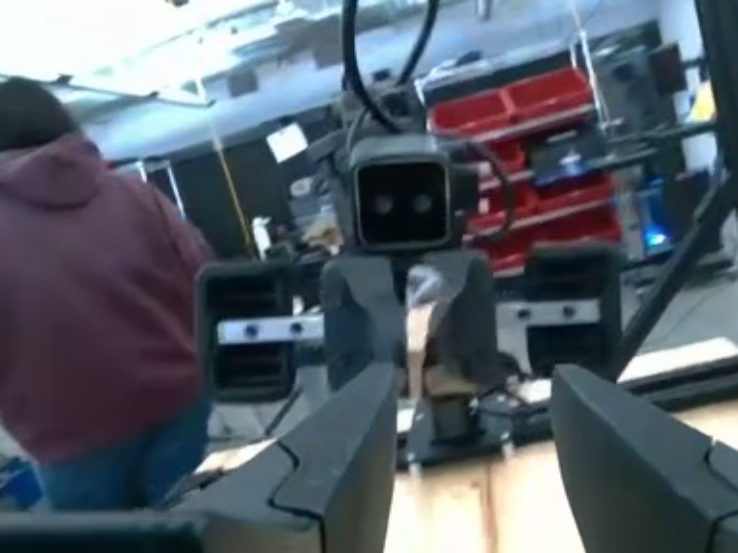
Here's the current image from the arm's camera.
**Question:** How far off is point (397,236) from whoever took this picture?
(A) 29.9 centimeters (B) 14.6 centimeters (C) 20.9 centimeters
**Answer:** (A) 29.9 centimeters

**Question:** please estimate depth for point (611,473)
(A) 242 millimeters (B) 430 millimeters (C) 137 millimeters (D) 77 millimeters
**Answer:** (D) 77 millimeters

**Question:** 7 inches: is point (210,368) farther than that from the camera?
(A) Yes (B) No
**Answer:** (A) Yes

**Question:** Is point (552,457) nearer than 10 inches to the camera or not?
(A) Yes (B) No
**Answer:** (B) No

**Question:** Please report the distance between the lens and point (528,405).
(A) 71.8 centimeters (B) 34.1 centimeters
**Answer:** (A) 71.8 centimeters

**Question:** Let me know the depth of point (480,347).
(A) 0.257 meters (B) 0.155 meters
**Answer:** (A) 0.257 meters

